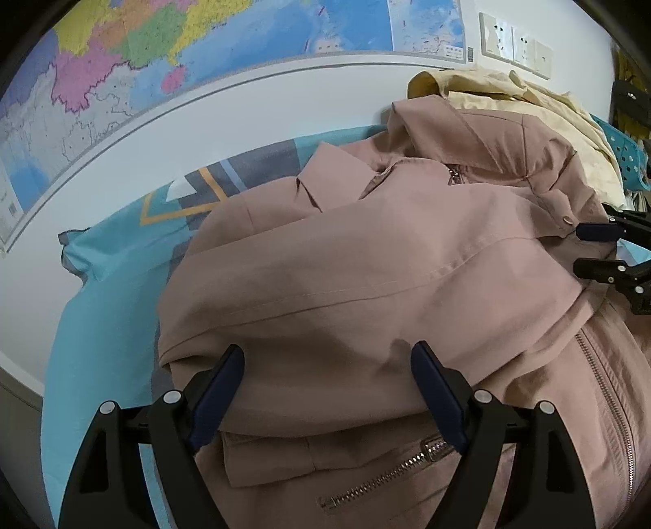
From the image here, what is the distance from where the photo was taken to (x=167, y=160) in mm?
254

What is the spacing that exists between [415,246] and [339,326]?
64mm

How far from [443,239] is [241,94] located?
28.0cm

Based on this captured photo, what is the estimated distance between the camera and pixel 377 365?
110 mm

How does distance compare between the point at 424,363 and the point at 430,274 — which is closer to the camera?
the point at 424,363

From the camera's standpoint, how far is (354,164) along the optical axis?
0.726 ft

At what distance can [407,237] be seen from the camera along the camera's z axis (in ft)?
0.450

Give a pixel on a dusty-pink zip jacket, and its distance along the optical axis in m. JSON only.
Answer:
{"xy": [366, 276], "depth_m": 0.128}

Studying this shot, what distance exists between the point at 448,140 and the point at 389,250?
0.605ft

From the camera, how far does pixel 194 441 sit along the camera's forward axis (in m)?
0.058

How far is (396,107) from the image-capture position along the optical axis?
0.728 feet

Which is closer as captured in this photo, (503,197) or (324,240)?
(324,240)

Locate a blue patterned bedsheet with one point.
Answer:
(105, 292)

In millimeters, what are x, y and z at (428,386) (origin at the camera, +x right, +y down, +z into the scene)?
(40, 40, 87)

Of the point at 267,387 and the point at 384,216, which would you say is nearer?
the point at 267,387

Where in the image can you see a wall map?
(204, 48)

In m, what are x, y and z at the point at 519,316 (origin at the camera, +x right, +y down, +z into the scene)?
(0.107, 0.018, 0.109)

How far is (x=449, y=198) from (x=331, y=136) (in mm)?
203

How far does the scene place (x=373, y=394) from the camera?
10.2 centimetres

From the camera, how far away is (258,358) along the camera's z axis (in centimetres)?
11.5
